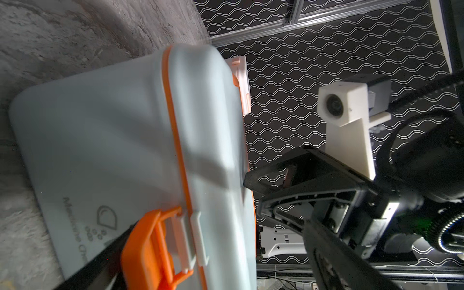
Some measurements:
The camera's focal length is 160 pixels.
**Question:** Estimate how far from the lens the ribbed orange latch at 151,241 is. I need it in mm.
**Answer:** 72 mm

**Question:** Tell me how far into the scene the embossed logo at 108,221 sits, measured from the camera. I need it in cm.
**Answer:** 11.2 cm

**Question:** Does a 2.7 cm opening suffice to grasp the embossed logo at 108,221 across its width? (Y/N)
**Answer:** Y

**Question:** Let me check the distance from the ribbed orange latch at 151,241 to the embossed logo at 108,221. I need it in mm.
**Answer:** 64 mm

